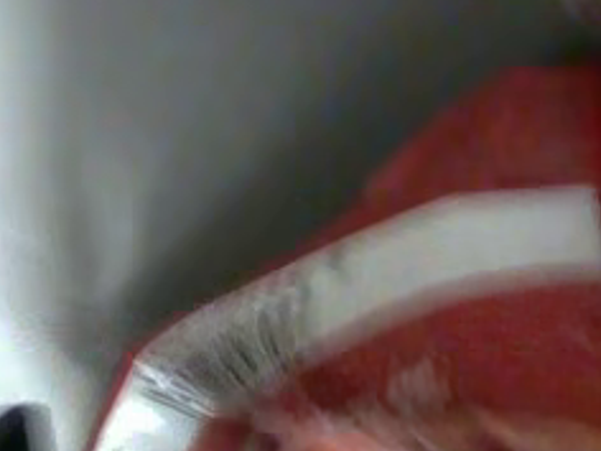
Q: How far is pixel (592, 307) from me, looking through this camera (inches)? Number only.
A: 2.9
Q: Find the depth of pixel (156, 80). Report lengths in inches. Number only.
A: 3.6
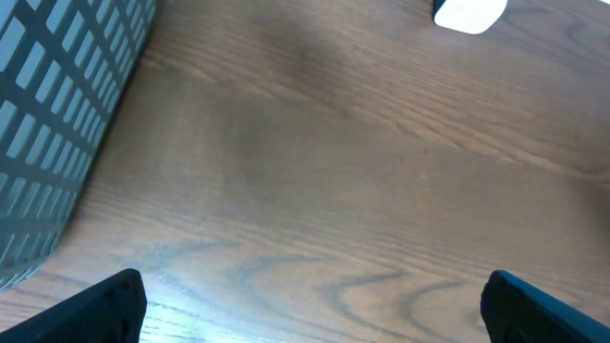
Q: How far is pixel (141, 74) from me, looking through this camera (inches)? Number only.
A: 16.3
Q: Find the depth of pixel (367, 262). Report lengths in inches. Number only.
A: 17.2
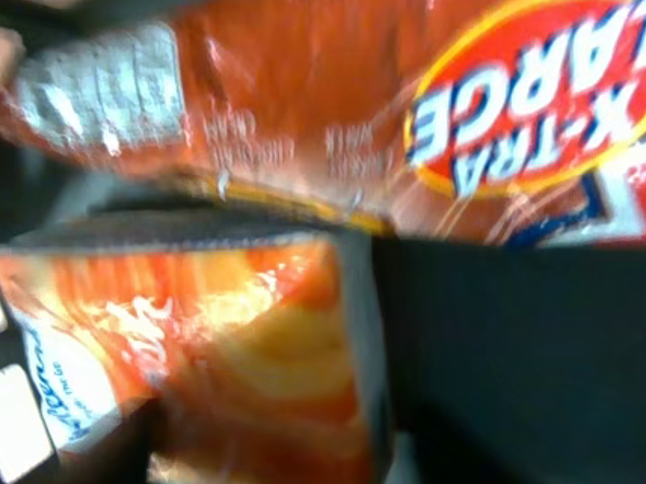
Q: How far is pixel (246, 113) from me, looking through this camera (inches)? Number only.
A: 2.4
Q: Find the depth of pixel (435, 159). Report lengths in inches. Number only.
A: 2.5
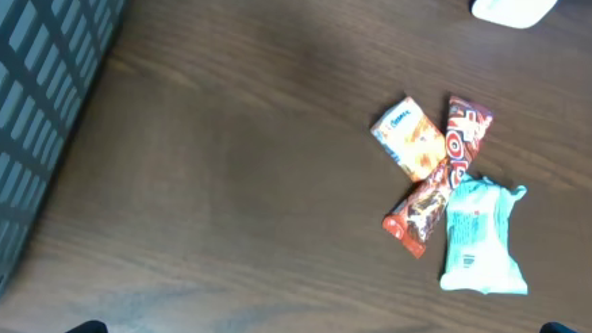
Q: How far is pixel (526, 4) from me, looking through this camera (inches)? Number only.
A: 19.5
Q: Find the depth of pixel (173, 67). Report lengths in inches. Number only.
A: 17.5
